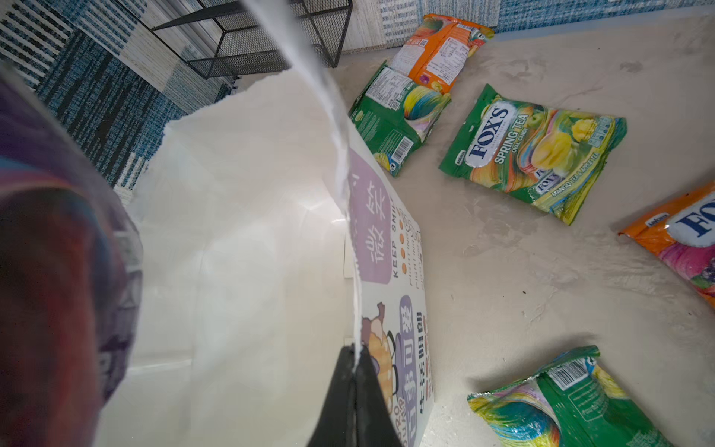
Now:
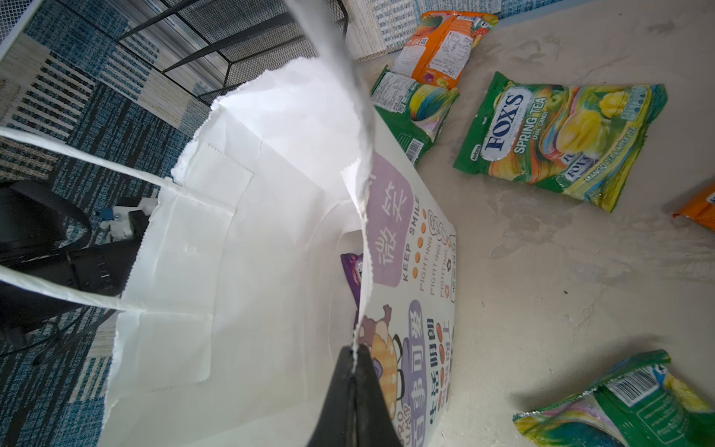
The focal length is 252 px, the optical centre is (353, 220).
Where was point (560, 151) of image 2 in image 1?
[534, 166]
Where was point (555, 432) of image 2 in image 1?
[501, 410]
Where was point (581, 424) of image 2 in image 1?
[523, 403]
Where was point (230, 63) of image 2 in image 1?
[224, 31]
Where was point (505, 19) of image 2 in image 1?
[500, 34]
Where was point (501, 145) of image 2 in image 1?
[483, 154]
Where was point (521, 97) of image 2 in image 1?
[506, 112]
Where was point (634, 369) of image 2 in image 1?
[571, 360]
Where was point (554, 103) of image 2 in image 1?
[534, 122]
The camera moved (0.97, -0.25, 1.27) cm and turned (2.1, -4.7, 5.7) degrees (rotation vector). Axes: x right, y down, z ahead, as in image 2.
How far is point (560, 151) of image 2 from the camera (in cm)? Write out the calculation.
Match in image 1: (534, 166)
Lens distortion: small
Without the rotation = (534, 166) rotated by (-2.1, 4.7, -5.7) degrees = (559, 153)
Parallax in y = 153 - 151 = 2 px, too small to triangulate
Estimated depth ~ 27.4 cm
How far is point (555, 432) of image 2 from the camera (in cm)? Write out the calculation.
Match in image 1: (501, 410)
Lens distortion: small, but non-square pixels can throw off triangulation
Estimated depth ~ 21.4 cm
